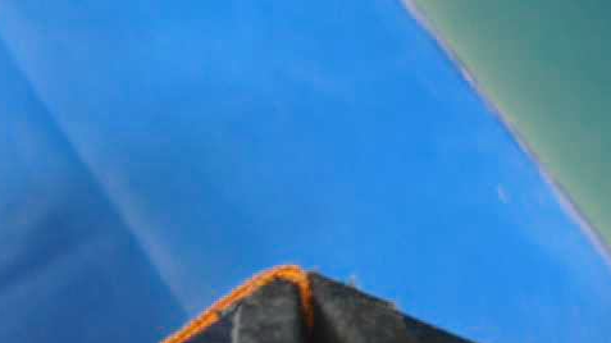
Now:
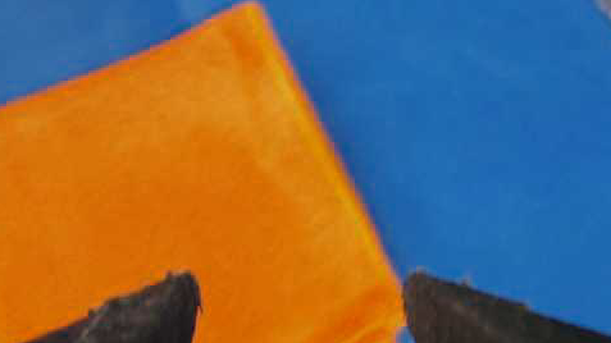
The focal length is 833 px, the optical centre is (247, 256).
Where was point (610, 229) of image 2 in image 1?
[378, 198]
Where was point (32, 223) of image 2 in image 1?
out of view
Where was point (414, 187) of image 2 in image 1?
[193, 183]
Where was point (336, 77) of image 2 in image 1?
[106, 85]
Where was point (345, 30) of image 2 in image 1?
[110, 37]
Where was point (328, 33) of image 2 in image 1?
[94, 43]
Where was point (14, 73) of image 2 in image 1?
out of view
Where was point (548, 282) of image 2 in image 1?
[326, 255]
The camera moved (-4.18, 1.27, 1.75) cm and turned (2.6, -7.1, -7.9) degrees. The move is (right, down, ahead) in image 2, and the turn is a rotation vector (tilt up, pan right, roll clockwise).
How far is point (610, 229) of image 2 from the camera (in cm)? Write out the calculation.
Match in image 1: (378, 198)
Lens distortion: small
Corrected for the turn = (378, 198) rotated by (-2.6, 7.1, 7.9) degrees = (490, 261)
Shift in x = 490 - 610 = -120 px
Pixels from centre = 490 - 247 = 243 px
Depth = (focal length · move right - pixels from centre · move ahead) / shift = (833 · (-4.18) - 243 · 1.75) / (-120) = (-3481.94 - 425.25) / (-120) = -3907.19 / (-120) = 32.6 cm
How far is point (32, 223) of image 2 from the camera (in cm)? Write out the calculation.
Match in image 1: out of view, so can't triangulate
Estimated depth ≈ 30.2 cm
